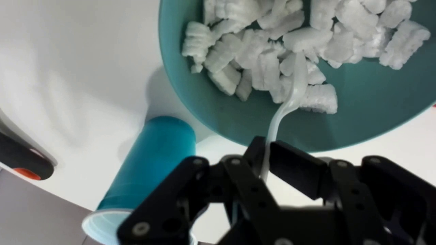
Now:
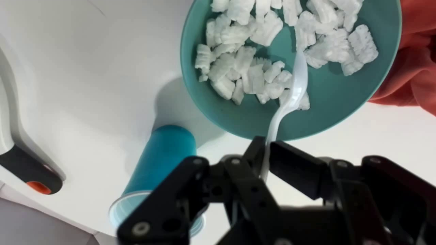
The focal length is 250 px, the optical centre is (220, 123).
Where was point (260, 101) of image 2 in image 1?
[274, 99]
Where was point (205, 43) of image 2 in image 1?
[201, 19]
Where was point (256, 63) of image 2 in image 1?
[271, 49]
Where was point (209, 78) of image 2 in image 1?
[205, 68]
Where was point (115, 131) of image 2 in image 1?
[104, 120]
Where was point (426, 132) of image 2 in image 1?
out of view
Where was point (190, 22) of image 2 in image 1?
out of view
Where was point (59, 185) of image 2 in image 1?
[50, 171]
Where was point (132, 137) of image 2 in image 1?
[123, 127]
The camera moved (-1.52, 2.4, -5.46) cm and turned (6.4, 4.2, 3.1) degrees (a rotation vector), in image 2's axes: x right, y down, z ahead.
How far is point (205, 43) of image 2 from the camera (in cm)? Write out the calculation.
In image 1: (201, 19)
Lens distortion: small
With the camera's turn undone = (201, 19) rotated by (-6.4, -4.2, -3.1) degrees = (179, 51)
Parallax in x = 179 - 205 = -26 px
Pixels from centre = 179 - 220 = -41 px
Depth = (focal length * move right - pixels from centre * move ahead) / parallax = (250 * (-1.52) - (-41) * (-5.46)) / (-26) = (-380 - 223.86) / (-26) = -603.86 / (-26) = 23.2 cm
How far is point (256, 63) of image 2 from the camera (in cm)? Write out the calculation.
In image 1: (271, 49)
Lens distortion: small
With the camera's turn undone = (271, 49) rotated by (-6.4, -4.2, -3.1) degrees = (248, 77)
Parallax in y = 77 - 63 = 14 px
Pixels from centre = 77 - 123 = -46 px
Depth = (focal length * move down - pixels from centre * move ahead) / parallax = (250 * 2.4 - (-46) * (-5.46)) / 14 = (600 - 251.16) / 14 = 348.84 / 14 = 24.9 cm
